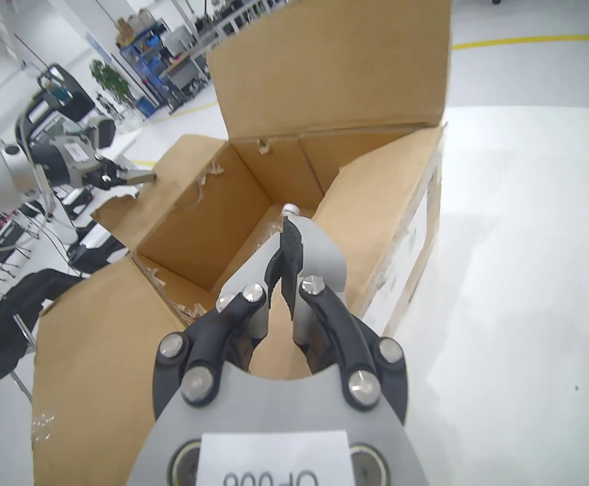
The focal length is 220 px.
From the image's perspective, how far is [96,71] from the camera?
15.577ft

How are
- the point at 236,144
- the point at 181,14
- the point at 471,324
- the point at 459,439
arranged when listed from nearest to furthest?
the point at 459,439 → the point at 471,324 → the point at 236,144 → the point at 181,14

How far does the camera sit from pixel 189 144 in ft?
1.309

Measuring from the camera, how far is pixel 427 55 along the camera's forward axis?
5.99 inches

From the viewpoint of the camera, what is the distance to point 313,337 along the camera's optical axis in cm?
8.4

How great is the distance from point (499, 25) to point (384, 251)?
251.1cm

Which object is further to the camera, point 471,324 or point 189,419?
point 471,324

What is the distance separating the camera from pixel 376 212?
0.158 m

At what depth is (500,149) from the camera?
29.6cm

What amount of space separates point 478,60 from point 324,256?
81.63 inches

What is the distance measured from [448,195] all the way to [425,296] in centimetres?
15.1

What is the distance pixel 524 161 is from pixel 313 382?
40.1 centimetres

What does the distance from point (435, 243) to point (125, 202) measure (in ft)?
1.553

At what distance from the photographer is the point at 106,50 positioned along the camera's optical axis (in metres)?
4.184

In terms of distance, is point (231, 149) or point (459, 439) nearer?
point (459, 439)

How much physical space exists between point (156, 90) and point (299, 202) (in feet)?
21.032

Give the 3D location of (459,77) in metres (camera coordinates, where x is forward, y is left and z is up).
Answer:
(1.306, -1.090, 0.985)

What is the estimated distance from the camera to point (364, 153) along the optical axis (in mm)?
226

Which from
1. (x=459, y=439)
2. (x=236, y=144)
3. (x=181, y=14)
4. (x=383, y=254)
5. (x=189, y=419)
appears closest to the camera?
(x=189, y=419)

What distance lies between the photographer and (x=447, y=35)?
0.138 meters

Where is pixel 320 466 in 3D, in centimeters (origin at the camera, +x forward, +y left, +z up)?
(4.5, -0.7, -5.2)

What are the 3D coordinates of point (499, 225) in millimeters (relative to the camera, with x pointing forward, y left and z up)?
(248, -252, 7)

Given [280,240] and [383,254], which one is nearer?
[280,240]
